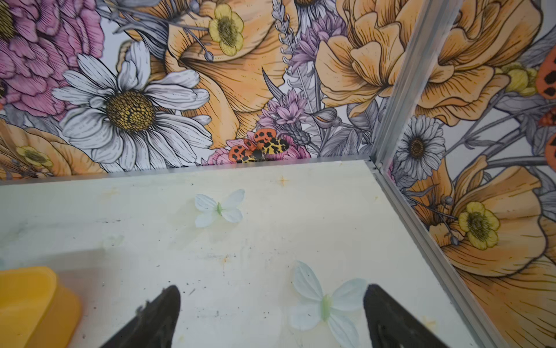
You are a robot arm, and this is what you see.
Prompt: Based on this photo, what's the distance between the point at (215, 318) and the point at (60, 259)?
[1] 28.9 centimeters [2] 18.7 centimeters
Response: 1

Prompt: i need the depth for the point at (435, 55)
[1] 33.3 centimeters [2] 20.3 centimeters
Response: 1

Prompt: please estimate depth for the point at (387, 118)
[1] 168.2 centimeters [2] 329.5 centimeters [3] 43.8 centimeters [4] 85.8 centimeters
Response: 3

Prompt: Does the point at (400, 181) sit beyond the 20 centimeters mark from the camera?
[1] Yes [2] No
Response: 1

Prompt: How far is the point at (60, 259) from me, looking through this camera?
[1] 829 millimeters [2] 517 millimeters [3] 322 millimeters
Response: 3

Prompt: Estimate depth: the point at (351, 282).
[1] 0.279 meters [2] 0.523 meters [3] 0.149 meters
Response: 1

